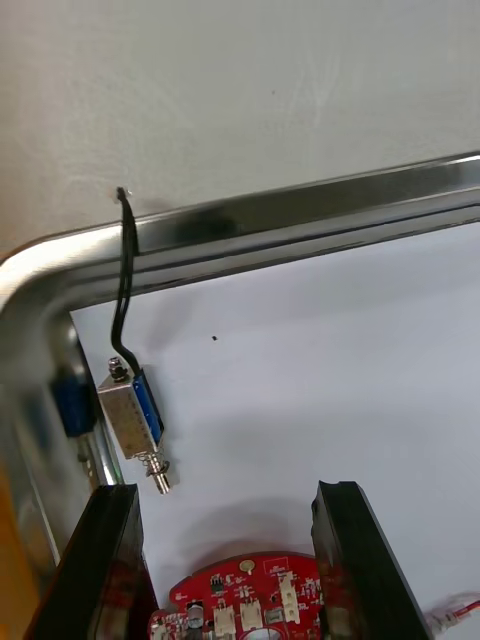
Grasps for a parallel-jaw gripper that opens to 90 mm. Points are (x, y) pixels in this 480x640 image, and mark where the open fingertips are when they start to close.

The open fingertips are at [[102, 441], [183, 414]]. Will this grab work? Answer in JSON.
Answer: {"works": true}

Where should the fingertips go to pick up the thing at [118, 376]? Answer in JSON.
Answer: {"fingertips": [[93, 438], [187, 406]]}

